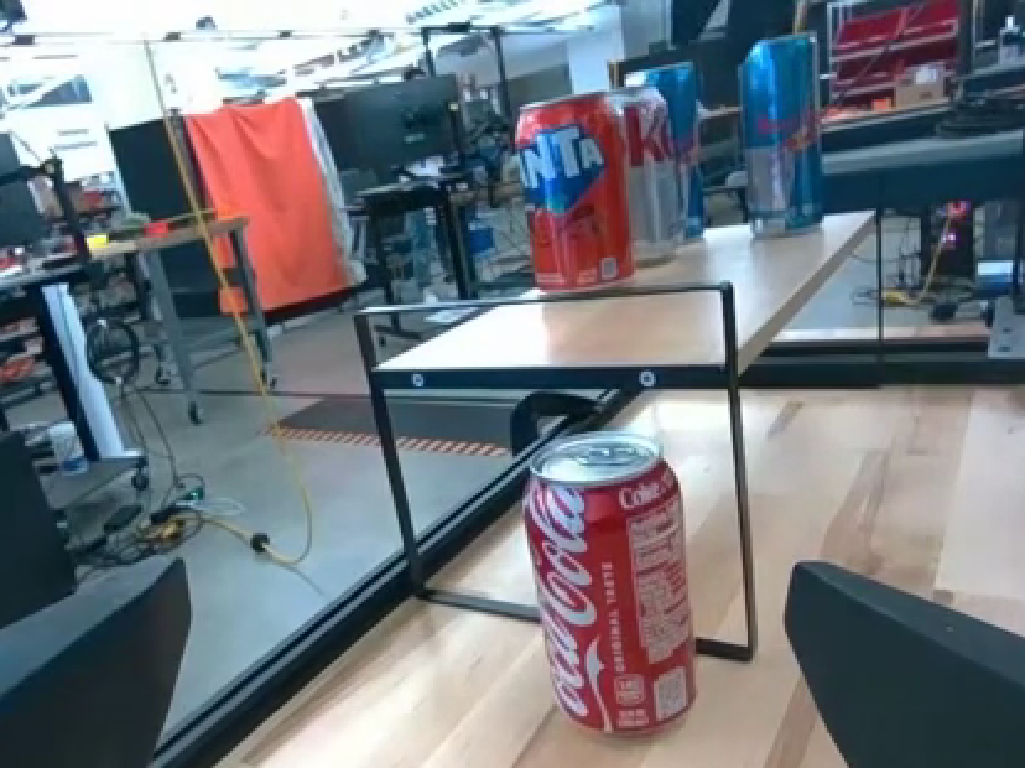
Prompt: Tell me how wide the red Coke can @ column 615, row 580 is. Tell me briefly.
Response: Measured across, the red Coke can @ column 615, row 580 comes to 63 mm.

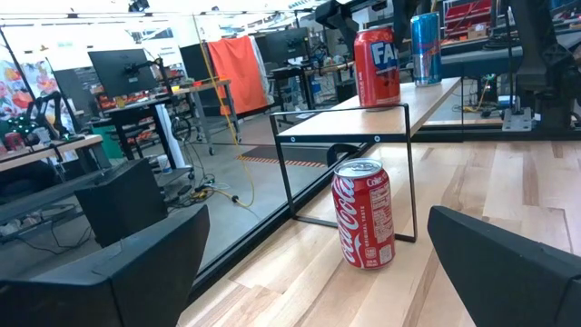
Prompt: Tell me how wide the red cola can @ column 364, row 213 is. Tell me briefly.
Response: Measured across, the red cola can @ column 364, row 213 comes to 63 mm.

